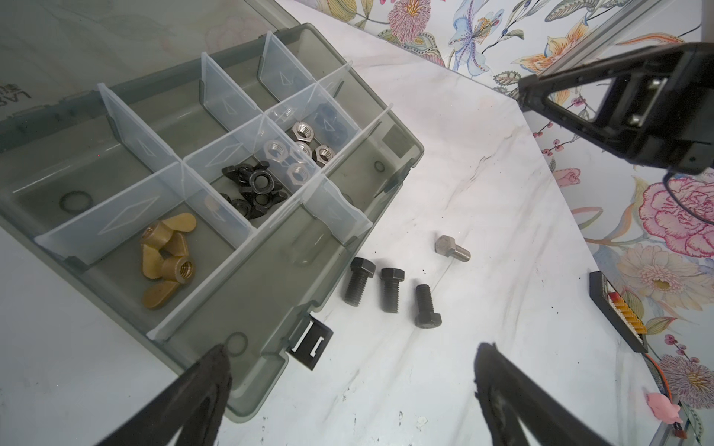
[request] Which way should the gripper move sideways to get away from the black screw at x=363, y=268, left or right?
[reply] left
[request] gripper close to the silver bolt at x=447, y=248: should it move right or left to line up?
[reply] right
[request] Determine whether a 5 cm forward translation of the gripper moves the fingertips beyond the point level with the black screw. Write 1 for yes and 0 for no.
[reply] 0
